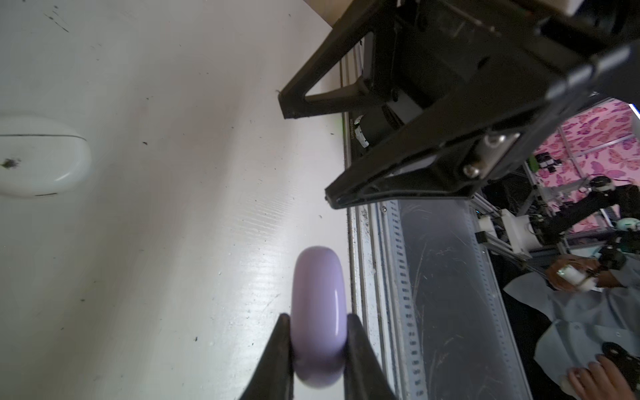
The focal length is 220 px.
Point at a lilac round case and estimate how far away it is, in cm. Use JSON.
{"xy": [318, 306], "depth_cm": 7.8}
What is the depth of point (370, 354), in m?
0.07
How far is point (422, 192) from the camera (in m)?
0.11
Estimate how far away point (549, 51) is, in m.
0.07
